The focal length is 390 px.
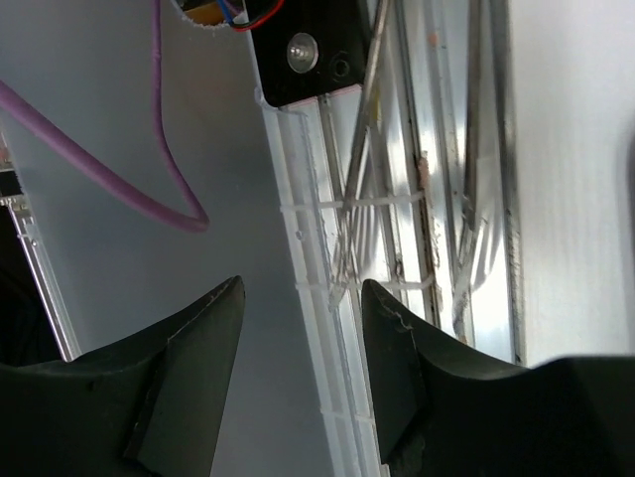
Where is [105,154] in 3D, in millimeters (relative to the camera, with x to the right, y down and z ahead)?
(-199, -84, 361)

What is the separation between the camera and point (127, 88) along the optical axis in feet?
1.03

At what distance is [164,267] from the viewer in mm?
361

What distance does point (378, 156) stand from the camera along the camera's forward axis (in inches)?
8.38

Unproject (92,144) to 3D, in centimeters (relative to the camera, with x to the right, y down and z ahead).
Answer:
(-21.6, -9.6, 36.9)

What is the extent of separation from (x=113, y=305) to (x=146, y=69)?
0.28m

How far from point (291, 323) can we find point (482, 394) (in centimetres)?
24.8

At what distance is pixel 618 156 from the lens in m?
0.15

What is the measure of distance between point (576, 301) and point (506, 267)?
0.03 metres

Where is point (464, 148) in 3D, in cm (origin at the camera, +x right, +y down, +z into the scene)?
(7.2, -4.7, 18.9)

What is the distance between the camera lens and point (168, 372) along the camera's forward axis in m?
0.08

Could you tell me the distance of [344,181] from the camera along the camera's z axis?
0.747ft

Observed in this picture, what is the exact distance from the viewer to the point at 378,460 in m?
0.28

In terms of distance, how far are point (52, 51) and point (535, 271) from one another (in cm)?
44.1

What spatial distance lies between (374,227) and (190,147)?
15.7cm

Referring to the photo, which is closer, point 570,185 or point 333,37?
point 570,185

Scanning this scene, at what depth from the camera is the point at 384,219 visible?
0.724 ft

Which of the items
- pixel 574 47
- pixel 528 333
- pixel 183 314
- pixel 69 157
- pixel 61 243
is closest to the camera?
pixel 183 314

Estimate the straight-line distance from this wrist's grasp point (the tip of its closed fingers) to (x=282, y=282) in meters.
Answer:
0.13

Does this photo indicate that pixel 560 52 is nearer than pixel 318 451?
Yes

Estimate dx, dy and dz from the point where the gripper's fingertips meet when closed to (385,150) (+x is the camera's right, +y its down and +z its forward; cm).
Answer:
(4.3, -6.7, 6.0)

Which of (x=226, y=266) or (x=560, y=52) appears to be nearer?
(x=560, y=52)

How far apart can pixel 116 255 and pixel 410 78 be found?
1.143ft

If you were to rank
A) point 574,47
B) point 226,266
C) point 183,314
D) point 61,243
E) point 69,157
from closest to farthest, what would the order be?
point 183,314 < point 69,157 < point 574,47 < point 226,266 < point 61,243

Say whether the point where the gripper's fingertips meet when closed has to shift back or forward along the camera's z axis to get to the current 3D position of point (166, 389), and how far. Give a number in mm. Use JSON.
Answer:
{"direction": "back", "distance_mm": 74}

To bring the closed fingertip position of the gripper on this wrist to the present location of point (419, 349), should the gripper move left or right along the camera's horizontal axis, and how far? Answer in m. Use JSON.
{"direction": "right", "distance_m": 0.028}

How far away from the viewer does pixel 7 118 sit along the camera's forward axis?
45.9 cm
